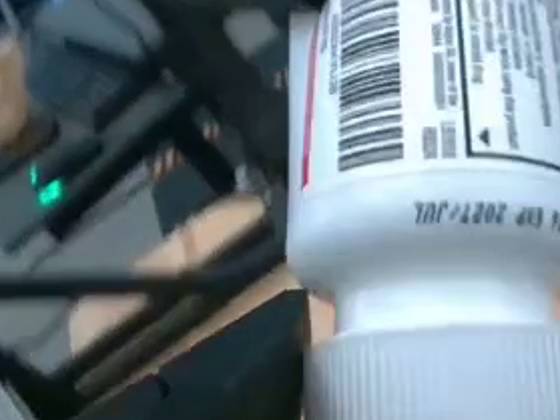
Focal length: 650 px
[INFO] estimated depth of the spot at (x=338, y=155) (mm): 96
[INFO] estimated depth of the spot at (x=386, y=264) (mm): 89
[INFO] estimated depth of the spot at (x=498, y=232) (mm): 84
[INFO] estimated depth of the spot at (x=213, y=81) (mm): 603
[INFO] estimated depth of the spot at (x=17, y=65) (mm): 1280
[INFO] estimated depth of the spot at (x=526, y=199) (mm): 84
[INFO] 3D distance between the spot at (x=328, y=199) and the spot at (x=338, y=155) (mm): 7
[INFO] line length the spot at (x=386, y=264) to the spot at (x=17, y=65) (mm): 1310
